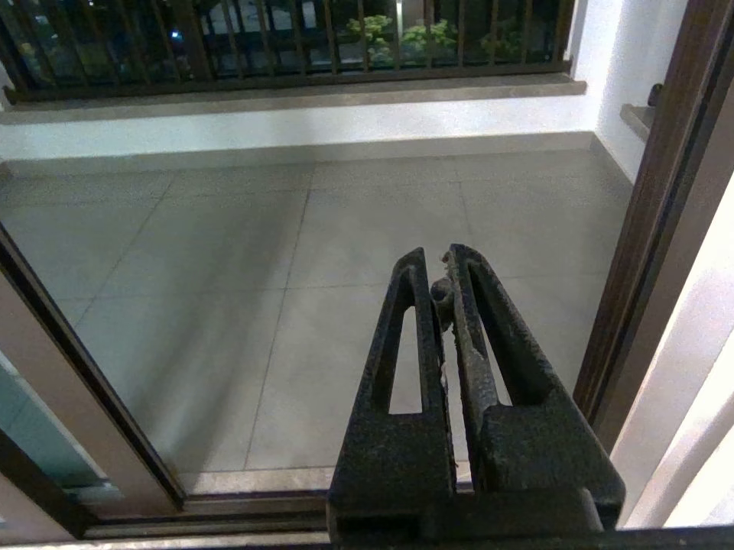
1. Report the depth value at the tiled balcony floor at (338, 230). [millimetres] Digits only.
1741
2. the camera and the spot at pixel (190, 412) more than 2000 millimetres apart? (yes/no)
No.
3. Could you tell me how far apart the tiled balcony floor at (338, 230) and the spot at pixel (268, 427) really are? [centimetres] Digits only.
76.0
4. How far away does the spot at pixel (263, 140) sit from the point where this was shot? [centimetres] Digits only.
227.8
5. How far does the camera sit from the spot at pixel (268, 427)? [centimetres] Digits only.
121.5
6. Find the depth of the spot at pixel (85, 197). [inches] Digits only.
79.6
